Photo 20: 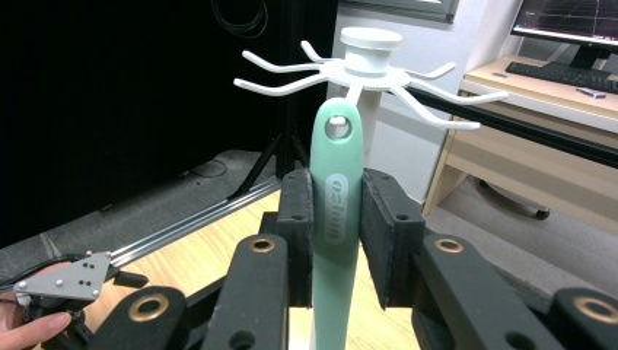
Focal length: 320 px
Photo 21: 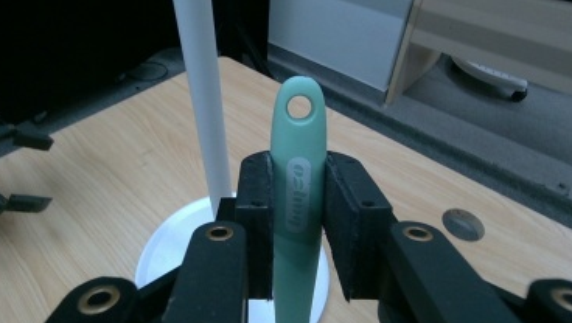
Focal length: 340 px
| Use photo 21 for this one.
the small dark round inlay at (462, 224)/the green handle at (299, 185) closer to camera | the green handle |
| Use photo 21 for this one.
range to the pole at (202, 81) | 0.18 m |
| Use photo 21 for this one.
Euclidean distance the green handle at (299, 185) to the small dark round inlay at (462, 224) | 0.40 m |
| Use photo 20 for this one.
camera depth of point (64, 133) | 1.18 m |
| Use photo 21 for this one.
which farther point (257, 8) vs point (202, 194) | point (257, 8) |
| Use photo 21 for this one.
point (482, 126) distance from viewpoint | 1.59 m |
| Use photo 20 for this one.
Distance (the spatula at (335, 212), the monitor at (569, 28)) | 1.73 m |
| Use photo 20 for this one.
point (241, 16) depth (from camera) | 1.47 m |
